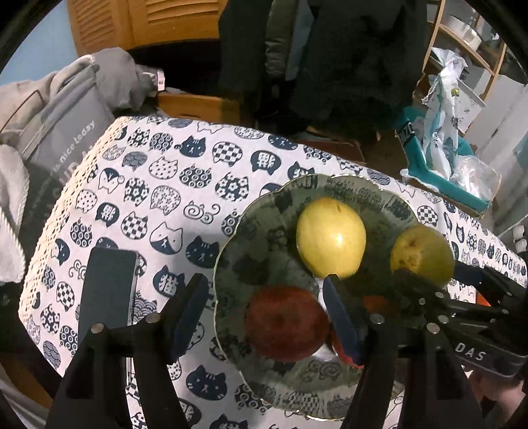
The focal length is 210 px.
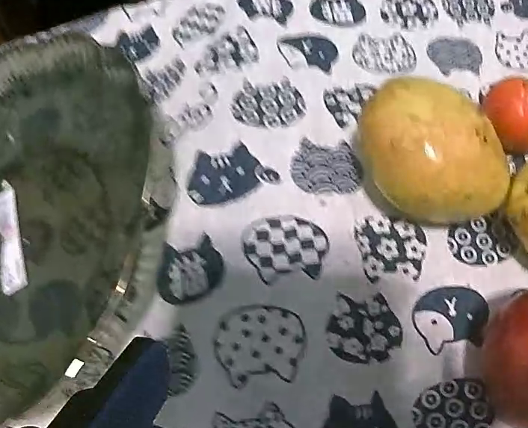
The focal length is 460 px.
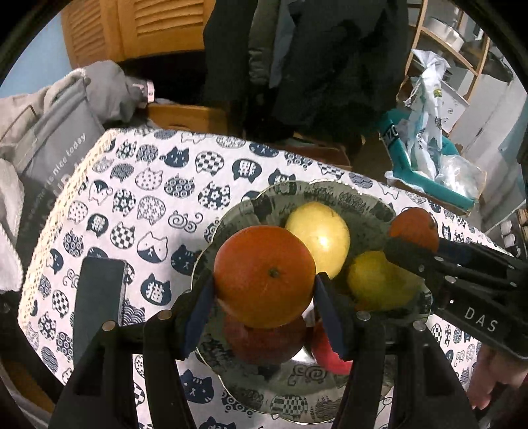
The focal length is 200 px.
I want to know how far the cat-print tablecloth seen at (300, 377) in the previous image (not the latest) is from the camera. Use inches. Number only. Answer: 7.5
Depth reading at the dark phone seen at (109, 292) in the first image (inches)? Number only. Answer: 6.7
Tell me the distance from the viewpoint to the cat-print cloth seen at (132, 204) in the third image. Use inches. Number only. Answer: 9.1
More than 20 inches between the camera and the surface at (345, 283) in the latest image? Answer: no
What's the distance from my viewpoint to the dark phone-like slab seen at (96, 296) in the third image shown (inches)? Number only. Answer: 6.5
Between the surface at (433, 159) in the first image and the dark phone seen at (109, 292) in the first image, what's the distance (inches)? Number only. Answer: 26.8
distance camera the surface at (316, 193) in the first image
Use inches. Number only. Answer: 9.4
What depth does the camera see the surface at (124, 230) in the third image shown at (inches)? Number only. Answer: 8.5
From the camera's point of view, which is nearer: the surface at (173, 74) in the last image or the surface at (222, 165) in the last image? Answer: surface at (222, 165) in the last image
